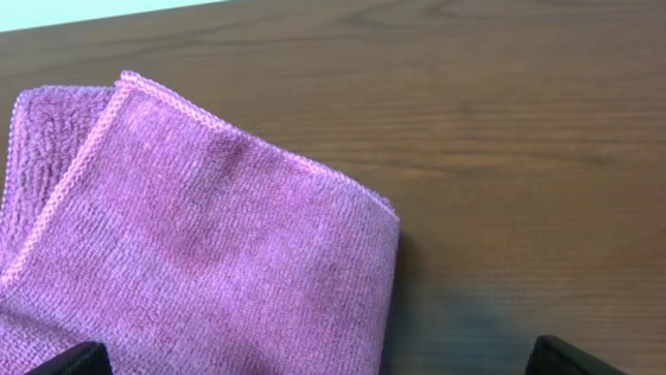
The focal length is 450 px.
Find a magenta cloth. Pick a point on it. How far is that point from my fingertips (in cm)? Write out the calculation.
Where the fingertips would meet: at (306, 360), depth ≈ 9.5 cm
Magenta cloth: at (192, 248), depth ≈ 17.3 cm
Ahead = object depth - fingertip depth = 17.3 - 9.5 = 7.8 cm
Right of the fingertips ≈ -4.4 cm
Down from the fingertips ≈ -1.5 cm
Distance = √(ahead² + right² + down²) = √(7.8² + (-4.4)² + (-1.5)²) = 9.1 cm
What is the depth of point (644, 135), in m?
0.304
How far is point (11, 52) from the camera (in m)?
0.588
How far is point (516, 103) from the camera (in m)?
0.350
